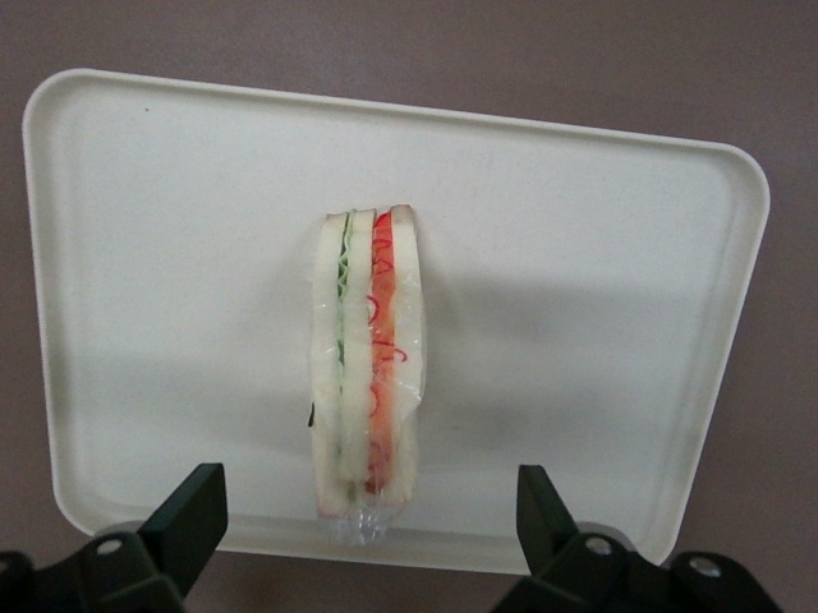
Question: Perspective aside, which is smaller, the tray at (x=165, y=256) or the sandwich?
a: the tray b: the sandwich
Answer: b

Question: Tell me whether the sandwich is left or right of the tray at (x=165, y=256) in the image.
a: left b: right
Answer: b

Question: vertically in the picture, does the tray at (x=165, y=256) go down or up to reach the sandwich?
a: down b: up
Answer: a

